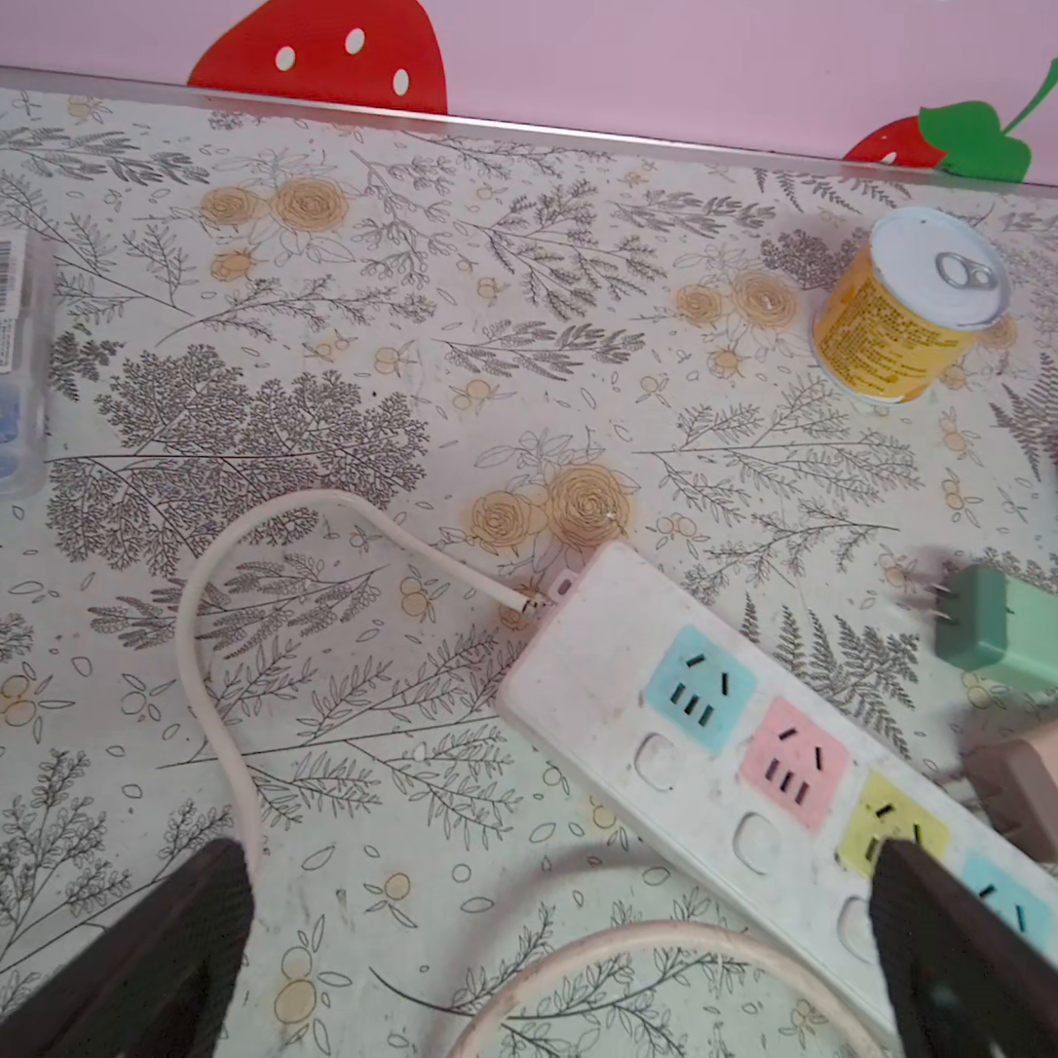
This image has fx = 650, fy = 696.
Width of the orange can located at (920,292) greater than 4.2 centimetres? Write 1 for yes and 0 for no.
1
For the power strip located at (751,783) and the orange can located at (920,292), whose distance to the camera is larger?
The orange can is the more distant one.
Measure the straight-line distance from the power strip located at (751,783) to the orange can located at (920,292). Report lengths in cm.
Approximately 23 centimetres.
